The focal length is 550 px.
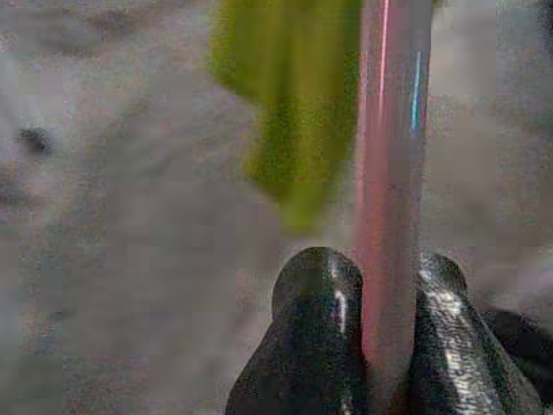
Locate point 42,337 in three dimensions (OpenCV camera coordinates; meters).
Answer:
(-0.282, 0.158, 0.681)

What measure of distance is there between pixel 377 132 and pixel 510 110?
97.2 cm

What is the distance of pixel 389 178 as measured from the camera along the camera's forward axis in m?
0.063

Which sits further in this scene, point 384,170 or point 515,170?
point 515,170

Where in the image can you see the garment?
[297, 44]

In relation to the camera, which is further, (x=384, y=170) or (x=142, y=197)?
(x=142, y=197)

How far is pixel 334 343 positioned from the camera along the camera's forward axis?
6.1 cm

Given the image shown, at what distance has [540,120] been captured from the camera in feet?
3.081

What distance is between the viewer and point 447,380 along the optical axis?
0.189 ft

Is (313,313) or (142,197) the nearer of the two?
(313,313)

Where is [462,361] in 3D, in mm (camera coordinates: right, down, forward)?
(21, 17, 60)

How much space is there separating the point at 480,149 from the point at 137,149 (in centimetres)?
54.0

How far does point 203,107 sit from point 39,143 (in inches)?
9.18

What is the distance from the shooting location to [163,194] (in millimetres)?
800

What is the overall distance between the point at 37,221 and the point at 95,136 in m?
0.145

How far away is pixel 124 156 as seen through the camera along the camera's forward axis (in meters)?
0.813

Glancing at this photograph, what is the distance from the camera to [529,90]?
3.168 feet

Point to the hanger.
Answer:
[389,125]

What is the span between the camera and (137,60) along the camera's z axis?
86.8 centimetres
